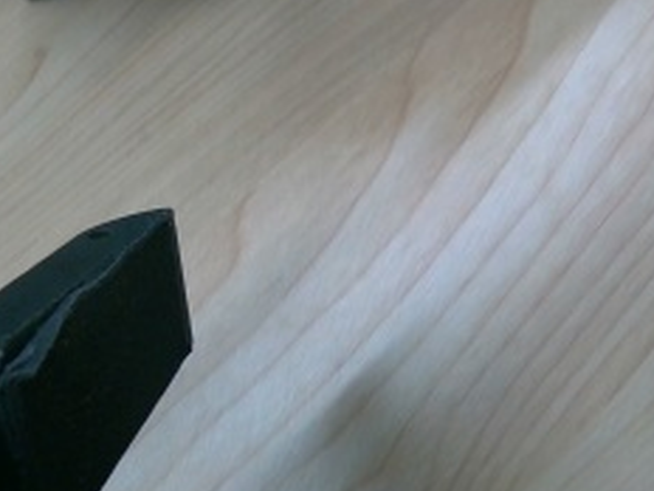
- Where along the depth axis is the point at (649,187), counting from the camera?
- Estimated at 139 millimeters.
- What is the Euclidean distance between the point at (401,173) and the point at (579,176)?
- Close to 47 millimeters.
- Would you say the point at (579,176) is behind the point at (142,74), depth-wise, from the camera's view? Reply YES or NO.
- NO
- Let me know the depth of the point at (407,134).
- About 170 millimeters from the camera.
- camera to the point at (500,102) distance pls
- The camera is 163 millimeters from the point at (500,102).
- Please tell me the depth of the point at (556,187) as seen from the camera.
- About 148 millimeters from the camera.
